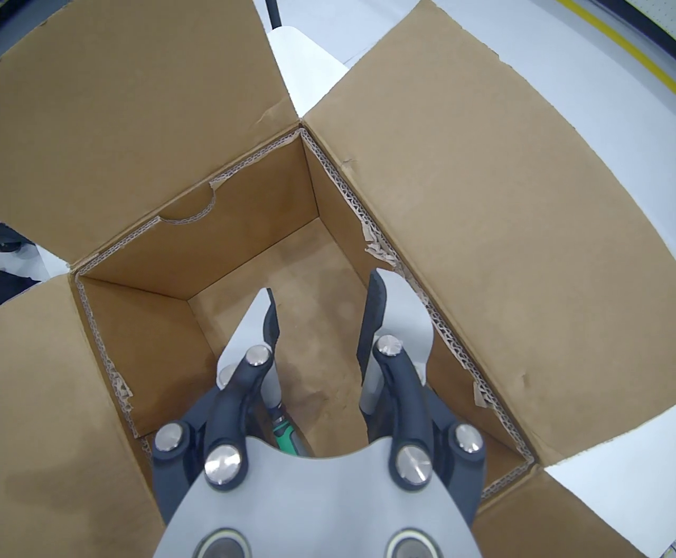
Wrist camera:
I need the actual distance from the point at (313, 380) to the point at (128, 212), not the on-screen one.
258 mm.
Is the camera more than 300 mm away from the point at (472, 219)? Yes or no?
No.
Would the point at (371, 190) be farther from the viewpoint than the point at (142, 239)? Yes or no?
No.
